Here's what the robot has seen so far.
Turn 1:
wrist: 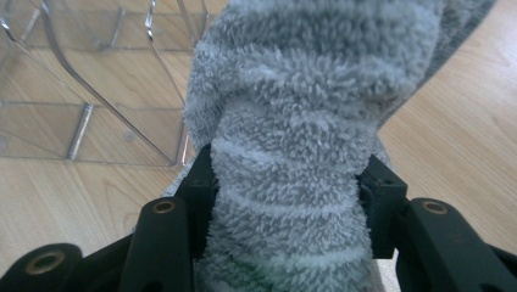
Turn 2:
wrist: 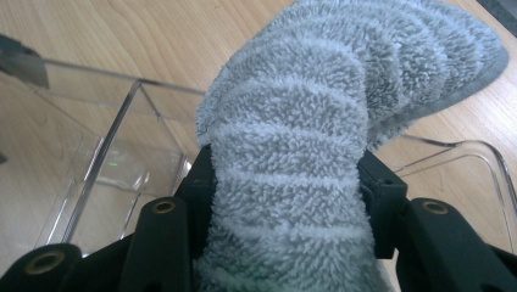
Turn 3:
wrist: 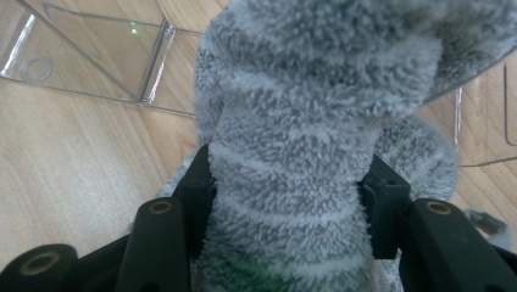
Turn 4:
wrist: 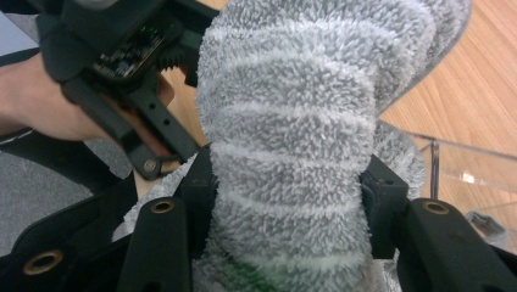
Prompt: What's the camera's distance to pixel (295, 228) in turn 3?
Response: About 67mm

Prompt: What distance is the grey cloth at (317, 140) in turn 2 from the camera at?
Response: About 72mm

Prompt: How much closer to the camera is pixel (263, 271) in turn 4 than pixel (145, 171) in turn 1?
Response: 120mm

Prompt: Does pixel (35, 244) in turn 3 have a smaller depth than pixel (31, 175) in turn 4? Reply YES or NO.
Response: YES

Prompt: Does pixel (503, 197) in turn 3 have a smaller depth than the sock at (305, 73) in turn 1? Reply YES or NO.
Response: NO

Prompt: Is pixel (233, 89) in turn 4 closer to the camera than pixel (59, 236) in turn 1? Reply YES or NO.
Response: YES

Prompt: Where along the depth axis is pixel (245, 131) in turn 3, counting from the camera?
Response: About 73mm

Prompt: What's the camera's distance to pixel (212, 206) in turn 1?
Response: About 74mm

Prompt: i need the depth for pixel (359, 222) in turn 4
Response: About 70mm

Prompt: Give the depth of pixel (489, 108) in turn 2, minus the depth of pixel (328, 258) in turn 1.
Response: 220mm

